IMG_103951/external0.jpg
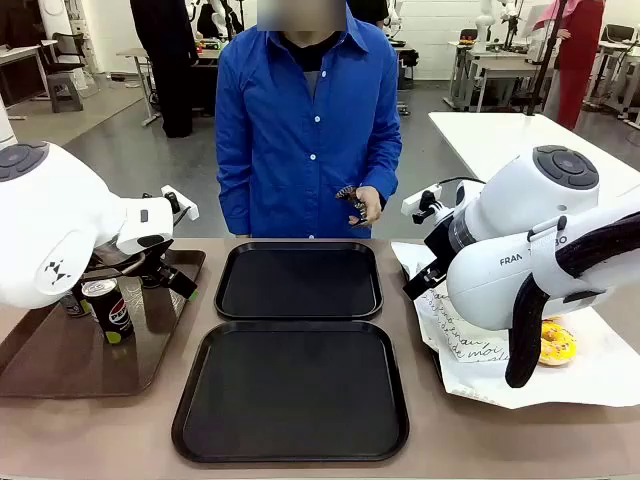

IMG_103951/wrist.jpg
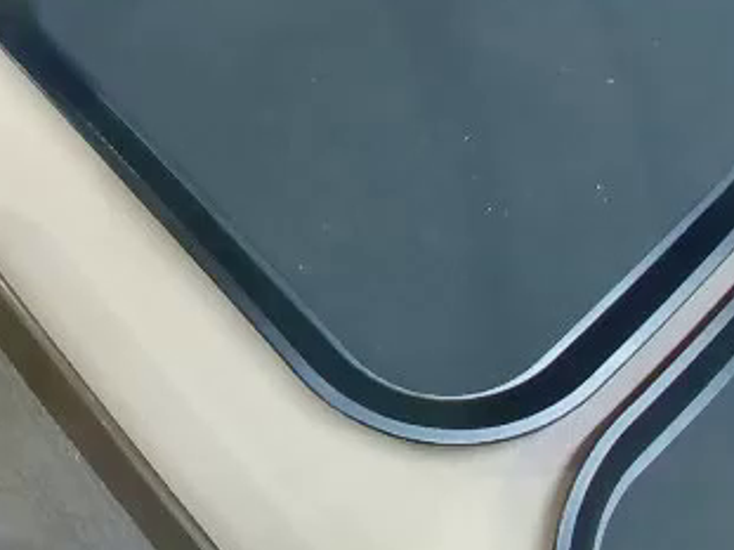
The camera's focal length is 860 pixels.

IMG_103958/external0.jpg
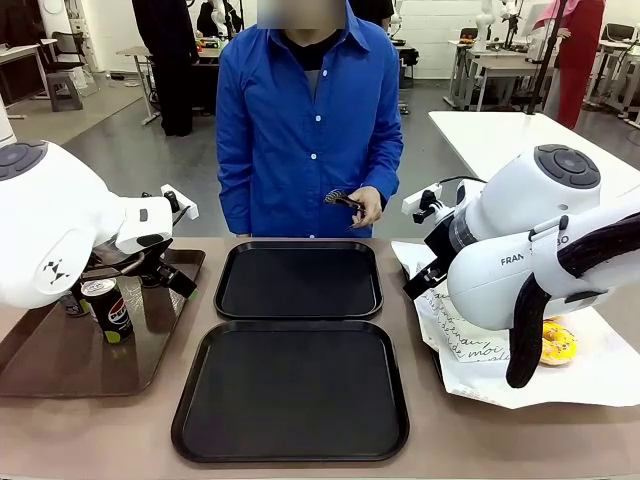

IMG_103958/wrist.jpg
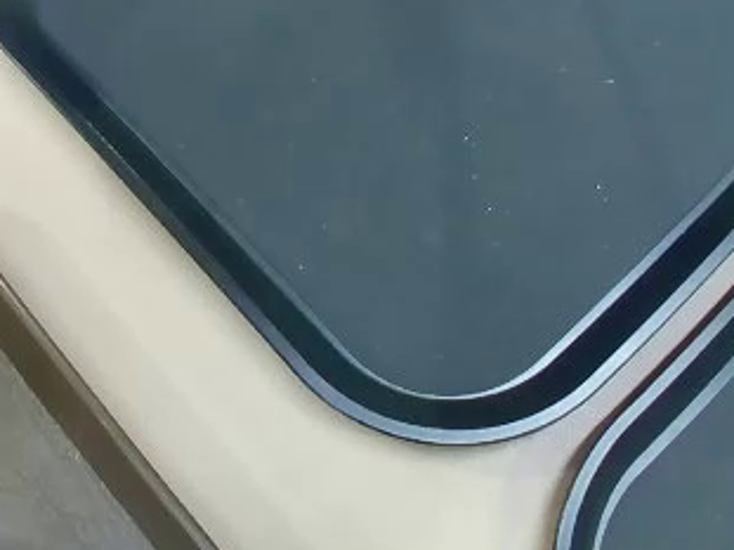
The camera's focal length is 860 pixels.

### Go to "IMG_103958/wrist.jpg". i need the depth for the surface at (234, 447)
23.9 centimetres.

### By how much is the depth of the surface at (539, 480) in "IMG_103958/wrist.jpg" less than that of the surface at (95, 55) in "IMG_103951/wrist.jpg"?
3.7 centimetres.

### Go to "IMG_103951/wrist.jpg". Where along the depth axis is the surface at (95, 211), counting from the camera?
25.9 centimetres.

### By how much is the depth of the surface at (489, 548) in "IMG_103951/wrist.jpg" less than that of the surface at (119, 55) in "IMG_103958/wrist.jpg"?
4.2 centimetres.

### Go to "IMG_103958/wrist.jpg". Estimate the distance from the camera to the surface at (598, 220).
25.8 centimetres.

